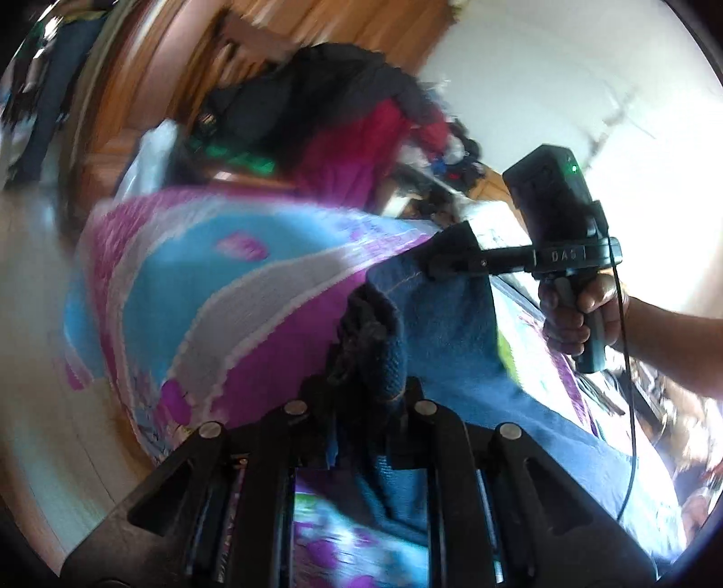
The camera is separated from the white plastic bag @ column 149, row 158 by 0.693m.
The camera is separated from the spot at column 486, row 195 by 1.688m.
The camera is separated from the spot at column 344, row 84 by 0.773m.
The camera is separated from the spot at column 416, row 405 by 0.082m.
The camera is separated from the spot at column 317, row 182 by 0.911m.
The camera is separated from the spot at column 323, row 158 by 0.876m.
